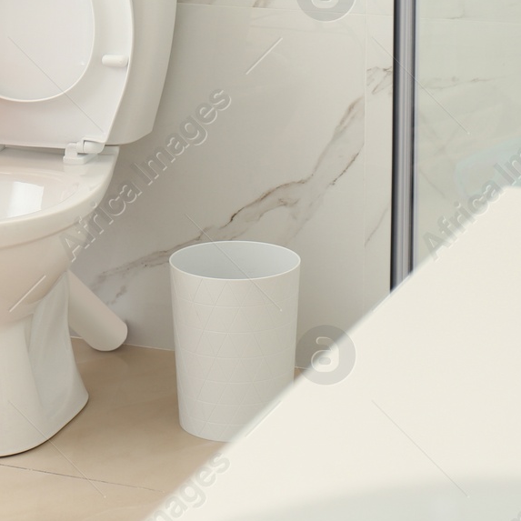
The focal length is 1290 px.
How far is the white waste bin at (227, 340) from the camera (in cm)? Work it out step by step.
Endpoints: (215, 241), (227, 441)
Actual span ~ 31.7 cm
Apparent span = sqrt((227 - 215)**2 + (441 - 241)**2) = 200 px
Depth = focal length * actual span / apparent span = 1290 * 31.7 / 200 = 204.5 cm
